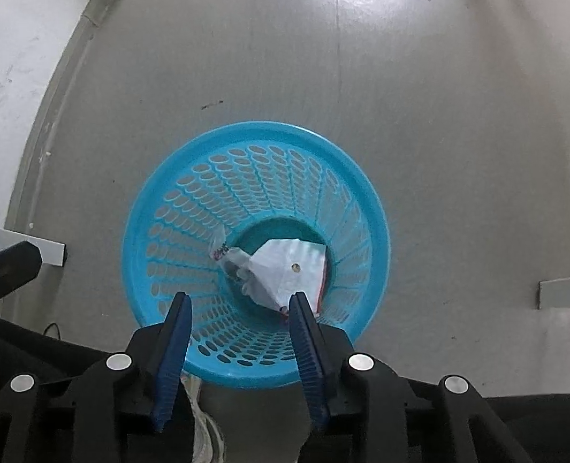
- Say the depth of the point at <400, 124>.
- Close to 558mm.
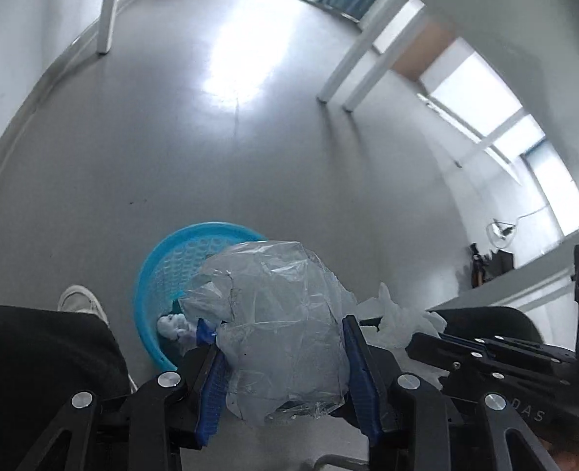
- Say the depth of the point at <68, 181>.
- Close to 601mm.
